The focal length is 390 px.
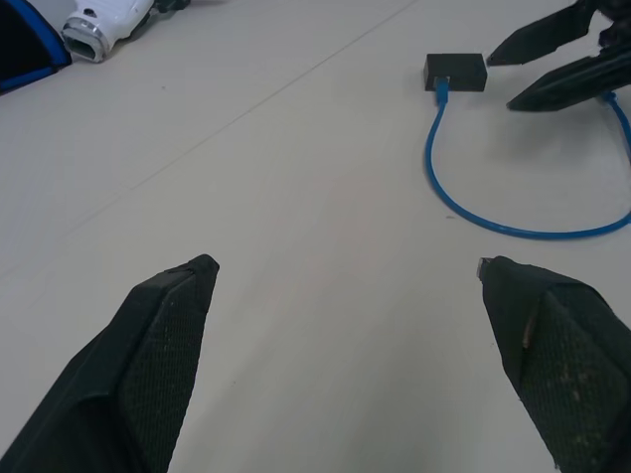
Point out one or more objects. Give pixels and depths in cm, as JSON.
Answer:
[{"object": "small black box", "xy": [454, 71], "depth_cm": 33.6}]

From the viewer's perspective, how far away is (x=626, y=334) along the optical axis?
6.1cm

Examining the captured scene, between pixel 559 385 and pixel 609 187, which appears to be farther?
pixel 609 187

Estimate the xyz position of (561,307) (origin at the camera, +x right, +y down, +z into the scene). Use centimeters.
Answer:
(4.3, 1.3, 6.8)

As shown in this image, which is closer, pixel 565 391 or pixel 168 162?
pixel 565 391

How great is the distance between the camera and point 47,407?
0.056 m

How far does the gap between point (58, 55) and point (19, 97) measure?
79 millimetres

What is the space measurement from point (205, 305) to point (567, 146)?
0.295 m

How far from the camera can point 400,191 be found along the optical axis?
272 millimetres

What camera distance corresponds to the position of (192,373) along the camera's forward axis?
0.083m

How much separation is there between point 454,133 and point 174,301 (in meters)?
0.287

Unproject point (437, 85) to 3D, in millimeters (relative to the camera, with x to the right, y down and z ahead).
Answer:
(105, -130, 335)

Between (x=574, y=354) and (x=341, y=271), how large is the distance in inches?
6.53

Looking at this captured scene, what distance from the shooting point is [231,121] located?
0.351 meters

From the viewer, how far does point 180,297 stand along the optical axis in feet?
0.256

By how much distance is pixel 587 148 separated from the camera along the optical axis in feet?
0.919

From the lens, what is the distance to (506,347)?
86 mm

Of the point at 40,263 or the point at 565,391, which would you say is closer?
the point at 565,391
